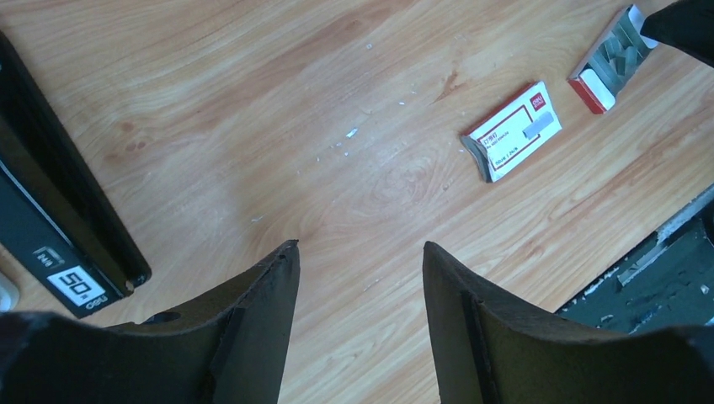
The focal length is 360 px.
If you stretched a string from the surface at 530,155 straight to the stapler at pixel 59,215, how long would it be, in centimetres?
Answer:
28 centimetres
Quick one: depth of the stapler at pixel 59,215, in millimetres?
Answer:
159 millimetres
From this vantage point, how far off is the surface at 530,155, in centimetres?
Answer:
27 centimetres
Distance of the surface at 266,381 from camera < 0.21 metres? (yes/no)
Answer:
Yes
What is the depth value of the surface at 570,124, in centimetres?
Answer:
27 centimetres
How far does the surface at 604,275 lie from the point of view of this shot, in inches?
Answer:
12 inches
